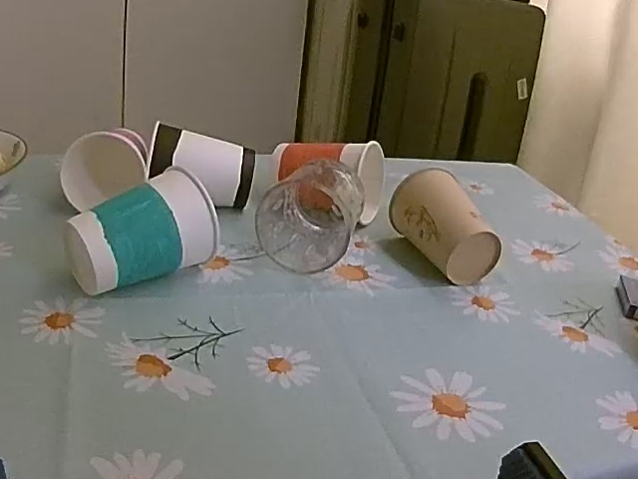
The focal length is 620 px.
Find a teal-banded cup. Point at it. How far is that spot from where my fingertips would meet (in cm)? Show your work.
Where the fingertips would meet: at (255, 442), depth ≈ 13.1 cm
Teal-banded cup: at (161, 228), depth ≈ 40.0 cm
Ahead = object depth − fingertip depth = 40.0 − 13.1 = 26.9 cm
Right of the fingertips ≈ -6.2 cm
Down from the fingertips ≈ -7.0 cm
Distance = √(ahead² + right² + down²) = √(26.9² + (-6.2)² + (-7.0)²) = 28.5 cm
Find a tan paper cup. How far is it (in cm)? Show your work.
Position in the image: (433, 214)
Edges: (402, 181), (491, 270)
Span in pixels = √((491 − 402)² + (270 − 181)²) = 126 px
Real span ≈ 10.2 cm
Distance from the camera = focal length × real span / span in pixels = 620 × 10.2 / 126 = 50.2 cm
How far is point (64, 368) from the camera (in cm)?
34.1
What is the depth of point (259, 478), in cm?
28.3
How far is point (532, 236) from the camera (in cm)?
56.8
